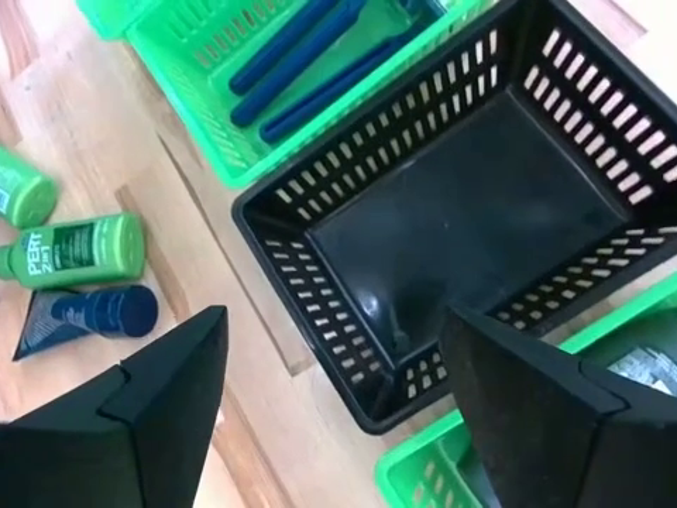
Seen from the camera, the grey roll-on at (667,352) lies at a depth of 18.1 cm.
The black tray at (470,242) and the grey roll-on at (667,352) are 8.6 cm apart.
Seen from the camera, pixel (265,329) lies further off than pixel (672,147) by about 7.0 cm.
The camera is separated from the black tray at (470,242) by 22.5 cm.
